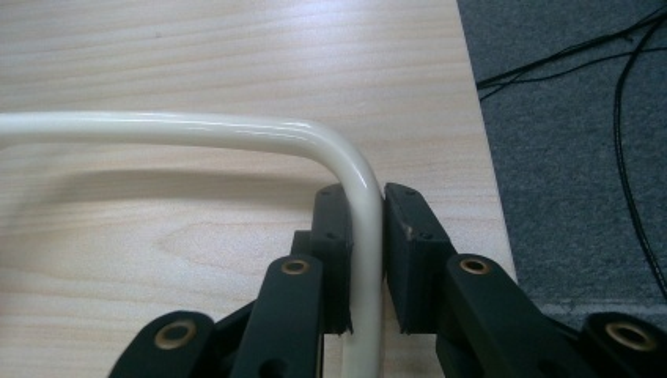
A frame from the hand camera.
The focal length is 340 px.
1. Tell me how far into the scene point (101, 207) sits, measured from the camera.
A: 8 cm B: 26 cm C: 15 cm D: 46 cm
C
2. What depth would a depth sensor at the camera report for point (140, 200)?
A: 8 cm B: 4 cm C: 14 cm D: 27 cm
C
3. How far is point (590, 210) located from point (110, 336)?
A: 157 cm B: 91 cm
B
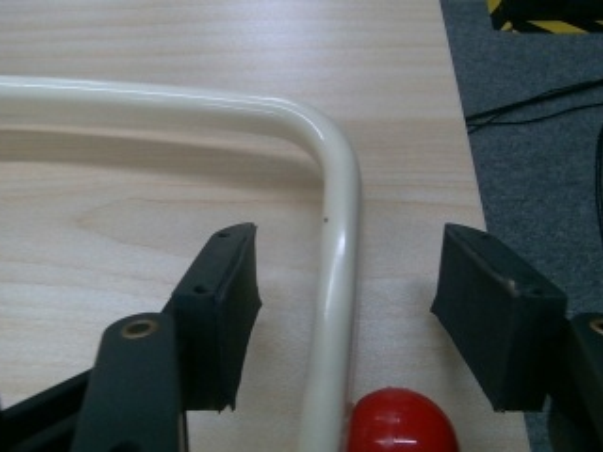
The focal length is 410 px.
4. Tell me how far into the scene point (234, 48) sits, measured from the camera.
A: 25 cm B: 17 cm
B
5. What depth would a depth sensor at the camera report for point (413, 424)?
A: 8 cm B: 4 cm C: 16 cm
A
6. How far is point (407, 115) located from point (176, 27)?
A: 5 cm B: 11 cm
B
